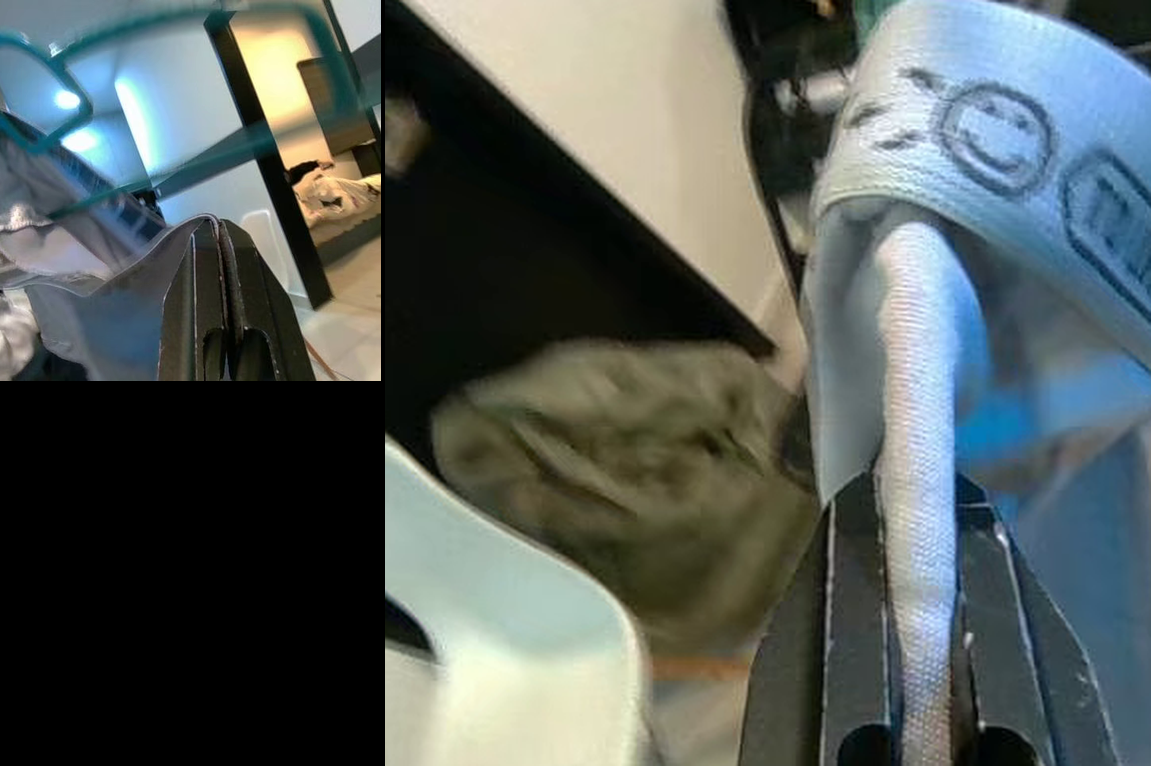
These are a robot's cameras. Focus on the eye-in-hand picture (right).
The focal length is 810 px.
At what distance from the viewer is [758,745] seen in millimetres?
67

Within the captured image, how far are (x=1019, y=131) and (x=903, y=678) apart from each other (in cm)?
7.6

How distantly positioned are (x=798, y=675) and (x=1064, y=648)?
2.4cm

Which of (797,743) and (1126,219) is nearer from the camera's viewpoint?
(797,743)

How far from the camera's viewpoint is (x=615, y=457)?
3.711 feet

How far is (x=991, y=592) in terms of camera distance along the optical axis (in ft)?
0.250

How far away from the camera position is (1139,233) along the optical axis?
0.118 m

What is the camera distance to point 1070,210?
0.366 feet

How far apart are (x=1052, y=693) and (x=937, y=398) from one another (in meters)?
0.032

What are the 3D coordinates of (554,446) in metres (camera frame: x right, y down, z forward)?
(-0.296, 0.090, 1.146)

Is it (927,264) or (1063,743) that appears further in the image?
(927,264)

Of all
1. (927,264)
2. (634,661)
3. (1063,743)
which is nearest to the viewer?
(1063,743)

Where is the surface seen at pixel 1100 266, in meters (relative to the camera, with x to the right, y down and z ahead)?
(0.049, -0.017, 0.117)

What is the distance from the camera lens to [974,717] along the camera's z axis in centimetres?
7.0

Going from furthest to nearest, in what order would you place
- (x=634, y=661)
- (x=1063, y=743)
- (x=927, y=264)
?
1. (x=634, y=661)
2. (x=927, y=264)
3. (x=1063, y=743)

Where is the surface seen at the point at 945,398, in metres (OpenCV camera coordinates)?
(0.019, 0.002, 0.086)

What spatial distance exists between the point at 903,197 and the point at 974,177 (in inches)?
0.40

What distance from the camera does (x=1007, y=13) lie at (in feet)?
0.380

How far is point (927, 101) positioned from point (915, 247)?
28mm

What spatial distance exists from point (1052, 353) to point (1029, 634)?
6.5 cm

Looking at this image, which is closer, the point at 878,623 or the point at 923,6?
the point at 878,623

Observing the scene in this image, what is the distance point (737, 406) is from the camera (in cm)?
114.9

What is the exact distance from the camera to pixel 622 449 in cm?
113.8
